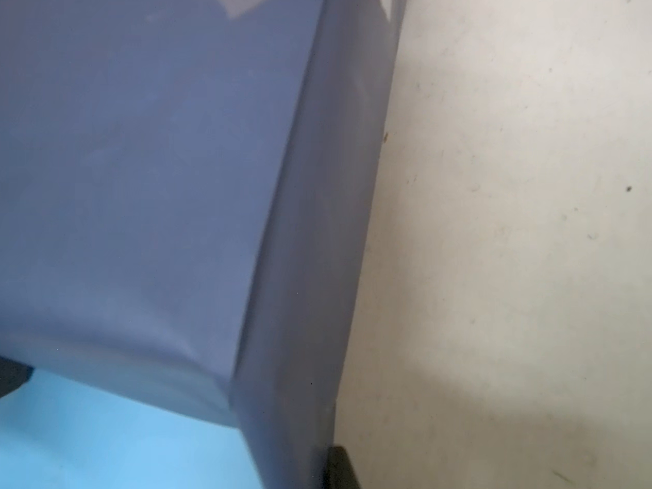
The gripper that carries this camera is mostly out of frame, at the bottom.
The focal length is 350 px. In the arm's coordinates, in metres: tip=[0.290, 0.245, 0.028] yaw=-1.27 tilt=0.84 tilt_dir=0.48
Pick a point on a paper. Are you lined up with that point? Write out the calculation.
Paper: pixel (80, 183)
Where the gripper would land, going straight down: (323, 458)
Gap right in the image ≈ -0.033 m
Gap up in the image ≈ 0.051 m
Image right, in the arm's axes = (cos(yaw), sin(yaw)) = (cos(-1.27), sin(-1.27)) = (0.296, -0.955)
Image up, in the arm's axes = (-sin(yaw), cos(yaw)) = (0.955, 0.296)
Move = gap right × image right + gap up × image up = -0.033 × (0.296, -0.955) + 0.051 × (0.955, 0.296) = (0.039, 0.047) m
Goal = tip + move = (0.290, 0.245) + (0.039, 0.047) = (0.329, 0.292) m
Length of the move = √(0.039² + 0.047²) = 0.061 m
Lined up (within 0.02 m)? 0.061 ≥ 0.02, so no
